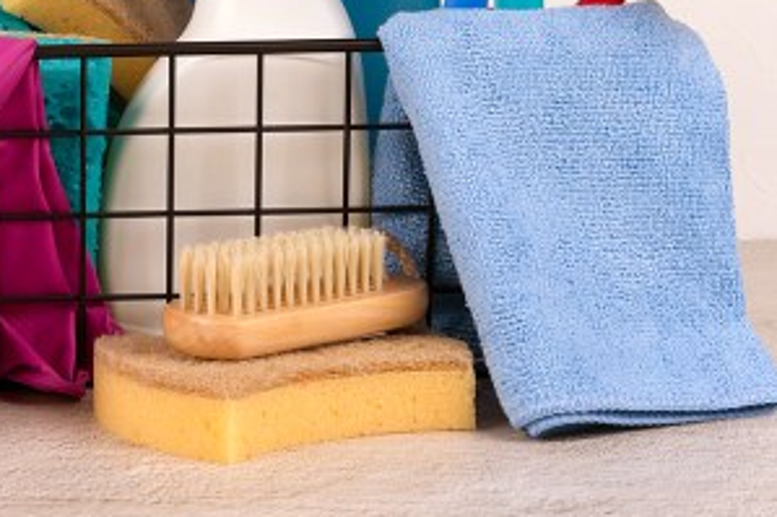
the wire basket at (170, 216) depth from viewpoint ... 1416 mm
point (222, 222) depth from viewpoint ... 1433 mm
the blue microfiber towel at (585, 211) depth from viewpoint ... 1397 mm
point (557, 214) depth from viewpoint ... 1391 mm
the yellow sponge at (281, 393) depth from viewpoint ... 1343 mm
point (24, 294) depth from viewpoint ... 1422 mm
